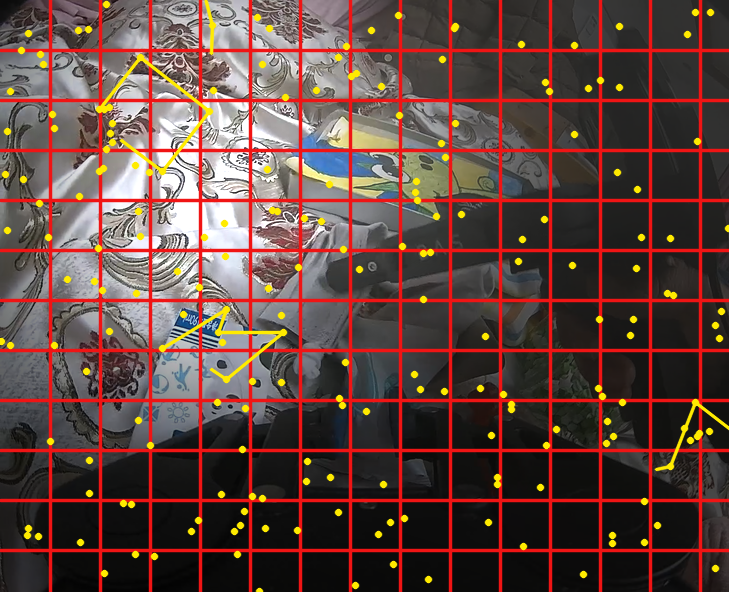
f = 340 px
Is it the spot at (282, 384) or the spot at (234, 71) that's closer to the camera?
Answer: the spot at (282, 384)
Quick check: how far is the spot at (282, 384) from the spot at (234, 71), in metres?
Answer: 0.48 metres
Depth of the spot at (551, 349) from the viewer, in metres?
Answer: 0.31 metres
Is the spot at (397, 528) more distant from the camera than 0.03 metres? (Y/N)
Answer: Y
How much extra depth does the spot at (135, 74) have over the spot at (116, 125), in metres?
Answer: 0.07 metres
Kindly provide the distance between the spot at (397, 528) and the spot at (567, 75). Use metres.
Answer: 1.16 metres
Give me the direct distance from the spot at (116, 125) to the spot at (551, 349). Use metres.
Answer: 0.47 metres
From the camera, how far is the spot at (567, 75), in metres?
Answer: 0.70 metres
